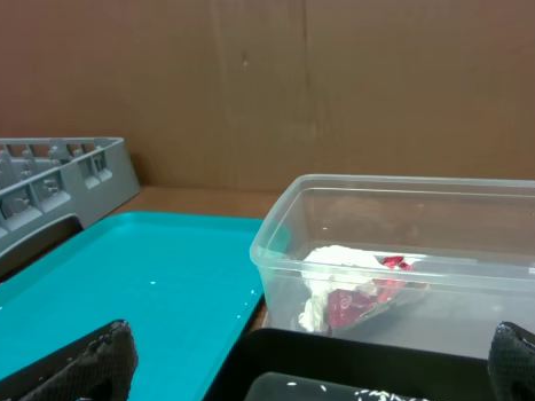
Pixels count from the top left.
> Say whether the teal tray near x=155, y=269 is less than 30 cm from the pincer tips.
No
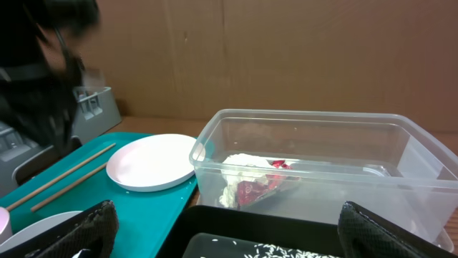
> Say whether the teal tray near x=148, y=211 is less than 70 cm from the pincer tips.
Yes
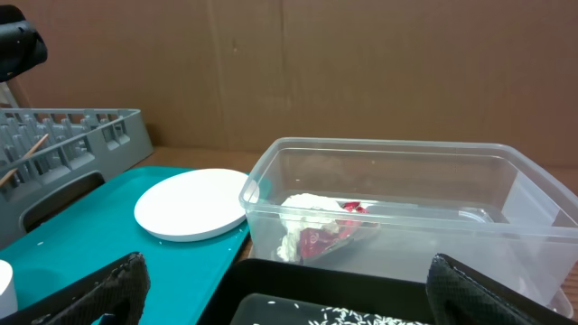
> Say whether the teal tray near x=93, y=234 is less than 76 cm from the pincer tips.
Yes
